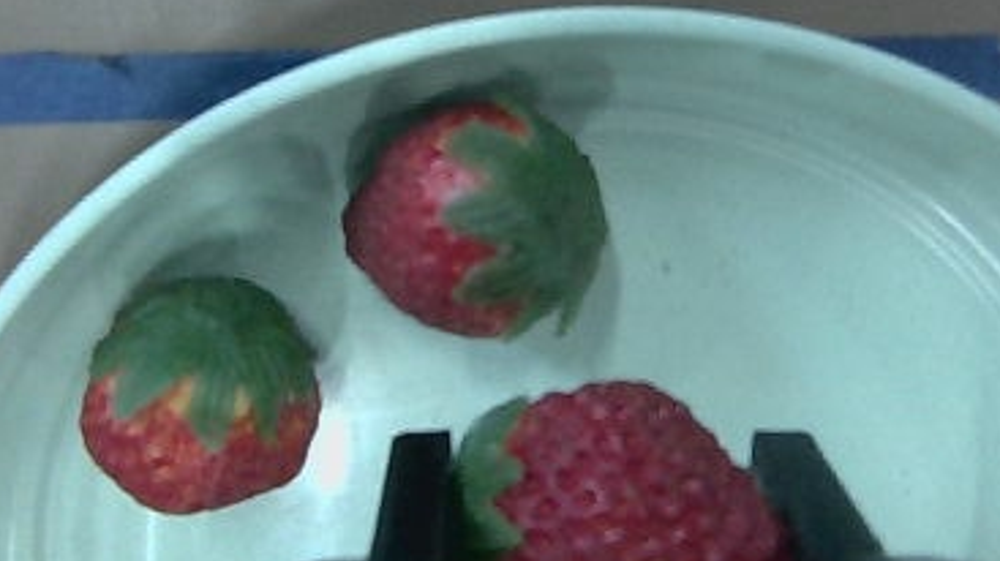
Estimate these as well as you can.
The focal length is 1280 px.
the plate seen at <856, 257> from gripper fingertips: 52 millimetres
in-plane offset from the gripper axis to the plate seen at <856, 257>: right 36 millimetres / up 25 millimetres
